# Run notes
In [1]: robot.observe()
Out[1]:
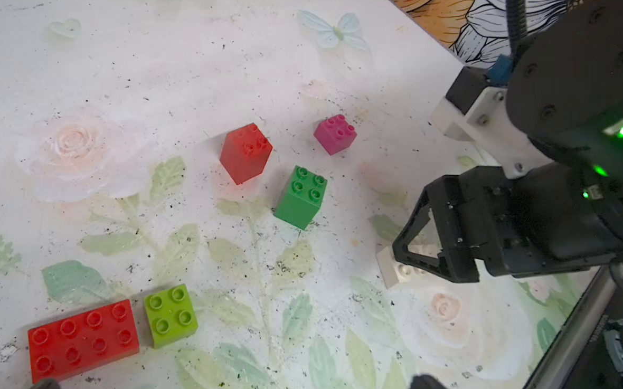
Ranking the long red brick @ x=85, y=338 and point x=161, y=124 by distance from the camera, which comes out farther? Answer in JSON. {"value": "point x=161, y=124"}
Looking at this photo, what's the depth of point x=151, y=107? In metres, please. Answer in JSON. {"value_m": 0.340}
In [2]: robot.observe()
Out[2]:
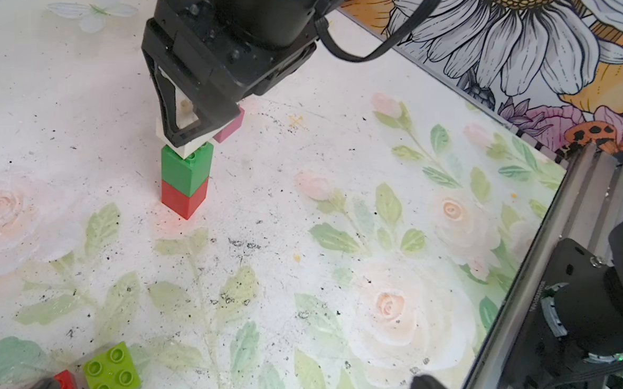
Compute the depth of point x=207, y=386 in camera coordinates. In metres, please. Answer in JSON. {"value_m": 0.257}
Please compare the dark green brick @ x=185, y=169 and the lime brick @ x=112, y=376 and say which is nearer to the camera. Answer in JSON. {"value": "lime brick"}
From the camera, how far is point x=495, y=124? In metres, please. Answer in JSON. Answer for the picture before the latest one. {"value_m": 0.289}
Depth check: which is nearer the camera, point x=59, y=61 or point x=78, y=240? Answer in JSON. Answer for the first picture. {"value": "point x=78, y=240"}
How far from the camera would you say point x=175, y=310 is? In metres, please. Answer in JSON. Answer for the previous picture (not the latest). {"value_m": 0.231}
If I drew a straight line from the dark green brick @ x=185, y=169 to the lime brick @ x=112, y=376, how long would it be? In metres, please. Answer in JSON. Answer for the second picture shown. {"value_m": 0.152}
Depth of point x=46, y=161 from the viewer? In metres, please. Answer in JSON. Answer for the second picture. {"value_m": 0.304}
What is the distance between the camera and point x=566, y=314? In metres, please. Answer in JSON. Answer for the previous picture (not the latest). {"value_m": 0.400}
